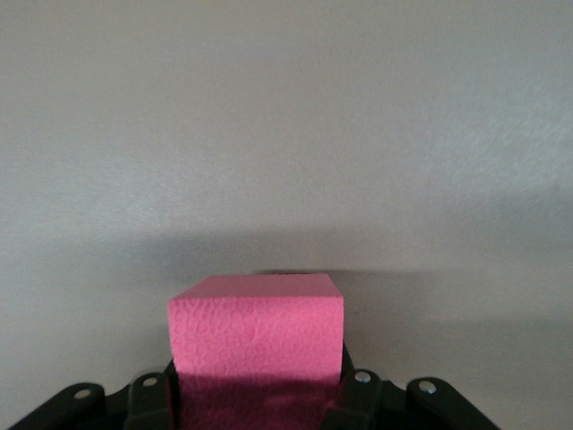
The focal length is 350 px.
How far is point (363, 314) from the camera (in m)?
0.183
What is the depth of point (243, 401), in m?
0.117
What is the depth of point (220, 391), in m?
0.116
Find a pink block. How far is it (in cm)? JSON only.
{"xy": [257, 338], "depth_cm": 11.5}
